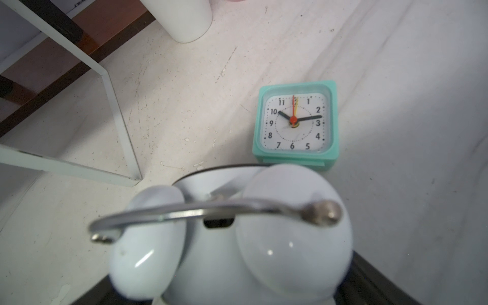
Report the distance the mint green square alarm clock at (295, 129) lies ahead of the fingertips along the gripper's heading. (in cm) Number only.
6.2

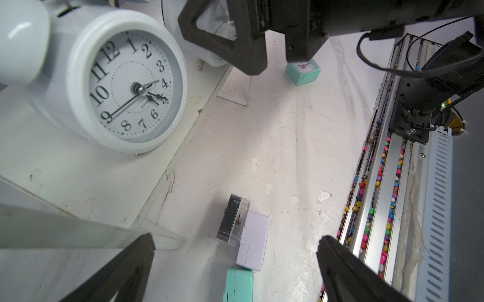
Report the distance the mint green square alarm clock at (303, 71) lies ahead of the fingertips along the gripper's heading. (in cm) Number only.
38.3

